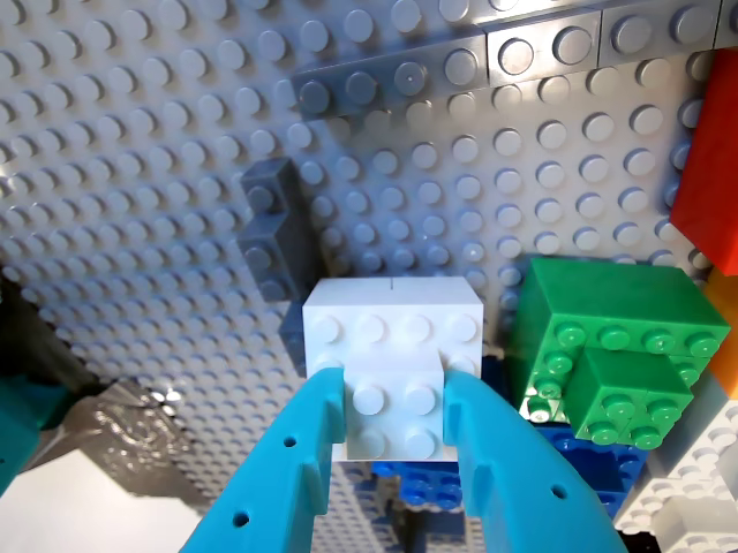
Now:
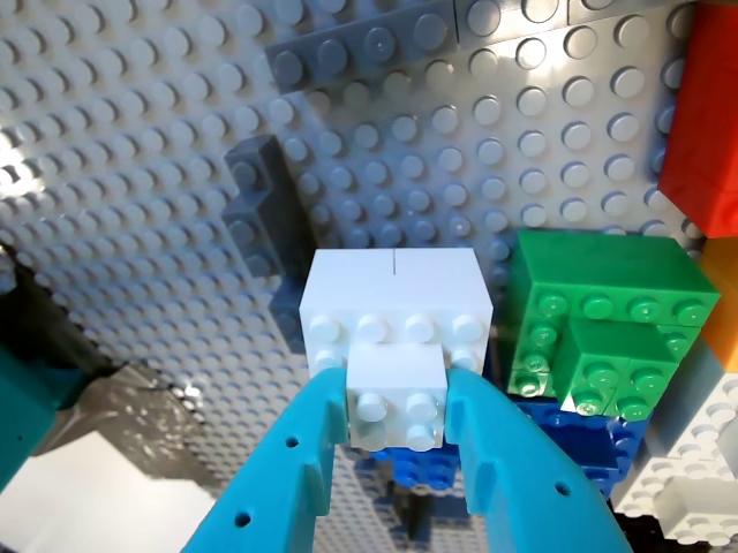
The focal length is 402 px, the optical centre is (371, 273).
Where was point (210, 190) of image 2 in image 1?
[218, 210]
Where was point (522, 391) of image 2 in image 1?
[534, 416]
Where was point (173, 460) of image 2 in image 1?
[159, 478]
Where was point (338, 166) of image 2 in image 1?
[354, 190]
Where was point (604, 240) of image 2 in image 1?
[615, 268]
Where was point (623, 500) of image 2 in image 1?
[622, 518]
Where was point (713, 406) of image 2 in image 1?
[715, 430]
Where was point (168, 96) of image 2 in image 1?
[181, 115]
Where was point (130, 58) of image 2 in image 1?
[142, 76]
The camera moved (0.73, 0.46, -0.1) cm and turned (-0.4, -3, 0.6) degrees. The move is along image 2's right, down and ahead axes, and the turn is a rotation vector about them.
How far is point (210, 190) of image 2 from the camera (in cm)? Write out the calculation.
Same point in image 1: (218, 210)
Lens distortion: small
Without the rotation = (218, 210) rotated by (0.4, 3, -0.6) degrees = (241, 210)
Disparity in x = 241 − 210 = 31 px
Pixels from centre = 241 − 371 = -130 px
Depth = (focal length × move right − pixels from centre × move ahead) / disparity = (402 × 0.73 − (-130) × (-0.1)) / 31 = (293.46 − 13) / 31 = 280.46 / 31 = 9.0 cm
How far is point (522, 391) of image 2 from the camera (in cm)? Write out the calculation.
Same point in image 1: (534, 416)
Lens distortion: small
Without the rotation = (534, 416) rotated by (0.4, 3, -0.6) degrees = (560, 414)
Disparity in x = 560 − 522 = 38 px
Pixels from centre = 560 − 371 = 189 px
Depth = (focal length × move right − pixels from centre × move ahead) / disparity = (402 × 0.73 − 189 × (-0.1)) / 38 = (293.46 − (-18.9)) / 38 = 312.36 / 38 = 8.2 cm
